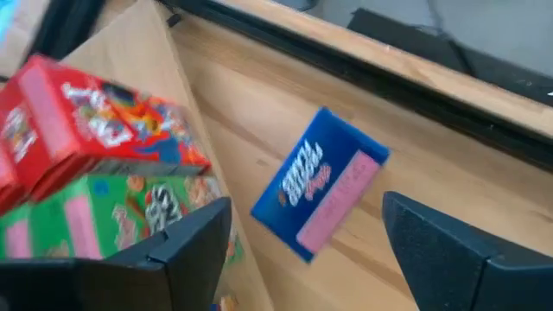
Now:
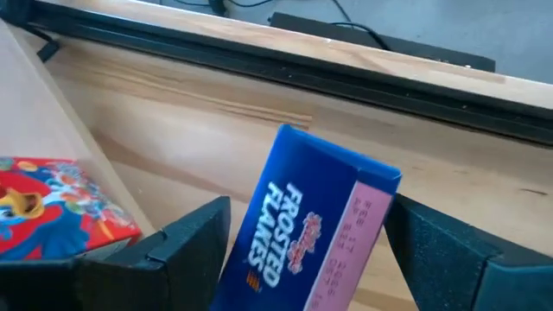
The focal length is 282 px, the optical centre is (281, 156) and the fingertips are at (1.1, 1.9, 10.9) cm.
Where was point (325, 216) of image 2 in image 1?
[334, 168]
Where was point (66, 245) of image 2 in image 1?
[170, 157]
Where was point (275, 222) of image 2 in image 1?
[303, 166]
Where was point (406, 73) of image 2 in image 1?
[447, 87]
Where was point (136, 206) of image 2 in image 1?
[211, 147]
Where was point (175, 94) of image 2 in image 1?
[256, 71]
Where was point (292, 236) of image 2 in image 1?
[311, 176]
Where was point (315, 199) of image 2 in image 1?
[330, 156]
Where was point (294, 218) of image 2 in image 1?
[314, 166]
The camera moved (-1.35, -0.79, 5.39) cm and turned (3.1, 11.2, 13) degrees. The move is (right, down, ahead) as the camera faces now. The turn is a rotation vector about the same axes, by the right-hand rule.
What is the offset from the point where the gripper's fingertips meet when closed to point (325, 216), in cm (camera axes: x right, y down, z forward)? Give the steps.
In image 1: (334, 168)
Lens distortion: small
Without the rotation = (334, 168) rotated by (-3.1, -11.2, -13) degrees = (282, 177)
Disparity in x = 282 - 325 = -43 px
Pixels from centre = 282 - 281 = 1 px
Depth = (focal length * move right - pixels from centre * move ahead) / disparity = (282 * (-1.35) - 1 * 5.39) / (-43) = (-380.7 - 5.39) / (-43) = -386.09 / (-43) = 9.0 cm
Right of the camera = (x - centre x) * depth / focal length = (325 - 281) * 9.0 / 282 = 1.4 cm
Down from the camera = (y - centre y) * depth / focal length = (216 - 156) * 9.0 / 282 = 1.9 cm
Offset = (right, down, depth) - fingertips = (1.4, 1.9, 9.0) - (1.1, 1.9, 10.9) = (0.3, 0.0, -1.9) cm
Between the fingers? yes
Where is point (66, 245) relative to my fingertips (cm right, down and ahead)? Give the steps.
In image 1: (170, 157)
Lens distortion: small, but the parallax is too slight for a reliable depth
Estimated depth: about 13.8 cm
Right of the camera: about -10.7 cm
Down from the camera: about 4.5 cm
Offset = (right, down, depth) - fingertips = (-10.7, 4.5, 13.8) - (1.1, 1.9, 10.9) = (-11.8, 2.6, 2.9) cm
Between the fingers? no
